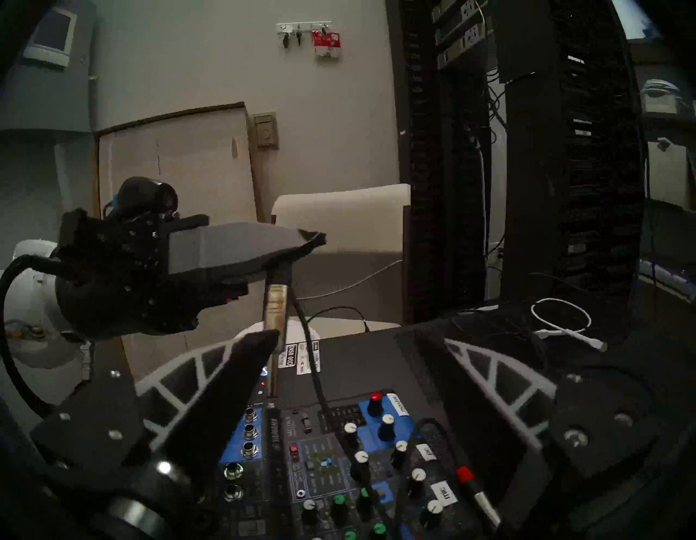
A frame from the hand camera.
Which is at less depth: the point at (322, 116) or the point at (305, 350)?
the point at (305, 350)
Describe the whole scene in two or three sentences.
A black and blue audio mixer with many knobs sits on a dark table, with cables around it and robot grippers reaching in. Behind the table are a pale chair, a light-coloured board against the wall and tall black equipment racks. Some small items hang from a hook strip high on the wall.
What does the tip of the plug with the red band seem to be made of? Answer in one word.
Metal
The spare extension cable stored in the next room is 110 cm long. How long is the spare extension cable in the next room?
The spare extension cable is 110 cm long.
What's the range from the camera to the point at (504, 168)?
~1178 millimeters
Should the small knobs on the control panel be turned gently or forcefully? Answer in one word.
Gently
